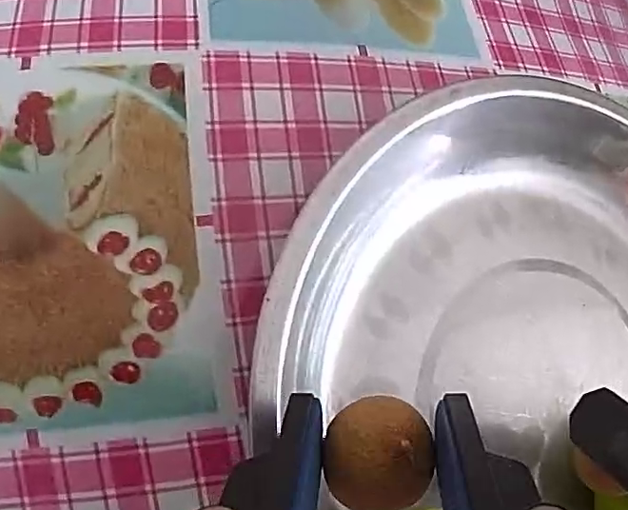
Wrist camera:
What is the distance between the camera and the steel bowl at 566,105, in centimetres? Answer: around 19.7 cm
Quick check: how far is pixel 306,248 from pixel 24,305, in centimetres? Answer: around 8.5 cm
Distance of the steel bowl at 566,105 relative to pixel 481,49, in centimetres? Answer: around 5.4 cm
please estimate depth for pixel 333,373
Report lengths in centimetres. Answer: around 17.4 cm
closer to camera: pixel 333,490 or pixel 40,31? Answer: pixel 333,490
